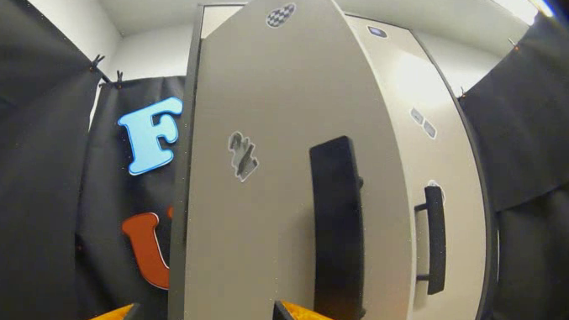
From where the picture was taken, pixel (299, 123) is about 26.9 centimetres away.
distance from pixel (213, 189) to pixel (254, 84) is roughly 15.6 centimetres
A string stretched from pixel (299, 123) to pixel (114, 47) would measure 235.6 centimetres.
In the real scene, pixel (192, 253) and pixel (59, 206) are separated by 75.1 centimetres, point to point.
Of pixel (59, 206) and pixel (203, 7), the more remote from the camera is pixel (59, 206).
The image puts pixel (192, 253) at a depth of 30.4 centimetres.
Seen from the camera, pixel (213, 189) lies at a depth of 31.8 centimetres.
Between pixel (254, 84) and pixel (114, 47), the one lying at greater depth is pixel (114, 47).
